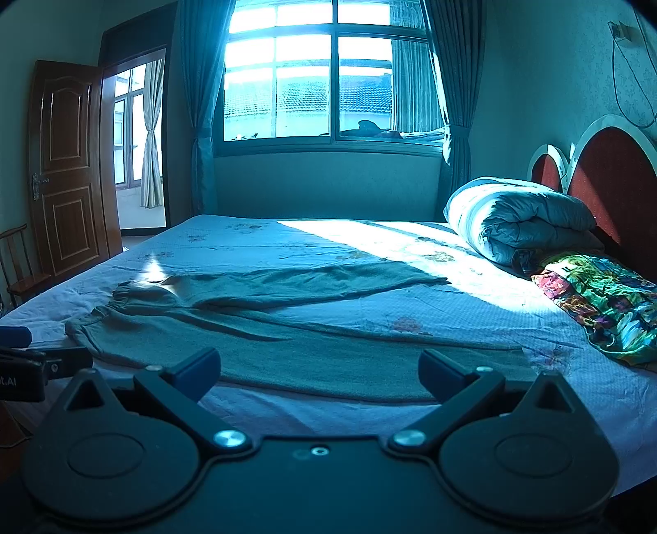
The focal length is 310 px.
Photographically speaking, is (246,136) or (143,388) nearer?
(143,388)

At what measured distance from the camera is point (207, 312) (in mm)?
588

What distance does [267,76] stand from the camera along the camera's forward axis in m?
1.906

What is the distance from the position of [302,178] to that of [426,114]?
116.3cm

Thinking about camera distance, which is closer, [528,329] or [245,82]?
[528,329]

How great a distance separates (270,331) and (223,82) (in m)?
2.057

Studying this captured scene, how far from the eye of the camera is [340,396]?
1.268 feet

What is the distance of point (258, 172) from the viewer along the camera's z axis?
192.6 cm

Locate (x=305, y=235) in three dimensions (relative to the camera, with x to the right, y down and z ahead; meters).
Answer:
(-0.068, -0.185, 1.234)

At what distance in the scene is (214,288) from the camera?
71.1 cm

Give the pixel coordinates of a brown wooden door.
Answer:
(68,173)

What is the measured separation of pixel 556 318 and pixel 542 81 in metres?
1.477

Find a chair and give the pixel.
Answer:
[18,267]

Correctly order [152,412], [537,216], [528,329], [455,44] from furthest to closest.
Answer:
[455,44], [537,216], [528,329], [152,412]

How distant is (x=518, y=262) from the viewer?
837 millimetres

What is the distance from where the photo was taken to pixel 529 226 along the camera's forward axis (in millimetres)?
851

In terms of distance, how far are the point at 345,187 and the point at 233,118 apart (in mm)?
1034

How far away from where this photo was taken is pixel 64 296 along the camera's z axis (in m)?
0.634

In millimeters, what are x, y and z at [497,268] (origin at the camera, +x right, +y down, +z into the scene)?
(557, -39, 860)
